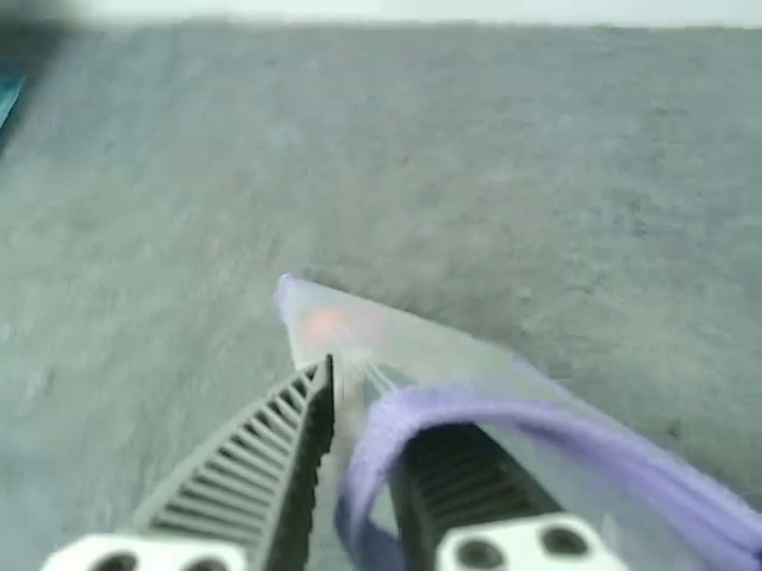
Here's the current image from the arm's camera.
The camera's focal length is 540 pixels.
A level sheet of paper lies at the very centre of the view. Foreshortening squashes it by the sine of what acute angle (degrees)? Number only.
62
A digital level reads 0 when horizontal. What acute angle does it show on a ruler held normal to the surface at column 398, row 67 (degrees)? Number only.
90
